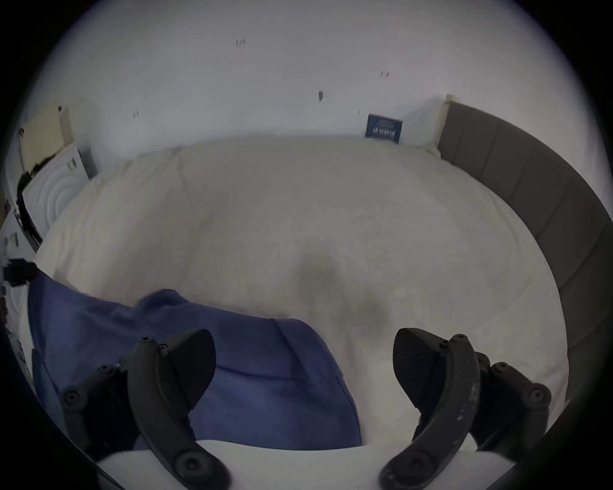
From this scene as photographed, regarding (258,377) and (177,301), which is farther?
(177,301)

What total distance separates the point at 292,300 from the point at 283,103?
2.630 feet

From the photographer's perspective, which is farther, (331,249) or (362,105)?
(362,105)

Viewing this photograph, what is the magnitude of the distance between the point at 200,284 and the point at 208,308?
0.05 metres

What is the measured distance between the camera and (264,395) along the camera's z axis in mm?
112

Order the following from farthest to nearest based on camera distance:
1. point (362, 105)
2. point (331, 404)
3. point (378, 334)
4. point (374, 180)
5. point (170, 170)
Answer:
1. point (362, 105)
2. point (170, 170)
3. point (374, 180)
4. point (378, 334)
5. point (331, 404)

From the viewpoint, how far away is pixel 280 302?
0.18m

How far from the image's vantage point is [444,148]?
58.2 cm

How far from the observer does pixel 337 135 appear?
2.403 feet

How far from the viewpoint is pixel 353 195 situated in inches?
12.59

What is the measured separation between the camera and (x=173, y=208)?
0.28m

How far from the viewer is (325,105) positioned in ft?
2.06

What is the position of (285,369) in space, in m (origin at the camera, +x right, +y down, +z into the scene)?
(-0.018, 0.103, 0.127)

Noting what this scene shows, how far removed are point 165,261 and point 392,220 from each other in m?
0.35

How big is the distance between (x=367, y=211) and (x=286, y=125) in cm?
65.7

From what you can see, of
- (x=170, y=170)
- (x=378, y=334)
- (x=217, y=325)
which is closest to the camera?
(x=217, y=325)

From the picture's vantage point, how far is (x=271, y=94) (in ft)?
1.92

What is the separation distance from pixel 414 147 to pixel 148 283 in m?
1.00

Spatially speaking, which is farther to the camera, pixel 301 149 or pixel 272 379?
pixel 301 149

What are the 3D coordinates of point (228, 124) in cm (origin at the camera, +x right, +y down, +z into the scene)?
(-36.0, -55.7, 66.3)

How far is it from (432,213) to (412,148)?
55.3 cm

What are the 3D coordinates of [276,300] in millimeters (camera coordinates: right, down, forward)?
(-32, 57, 181)

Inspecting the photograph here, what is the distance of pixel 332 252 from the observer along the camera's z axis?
22.6cm
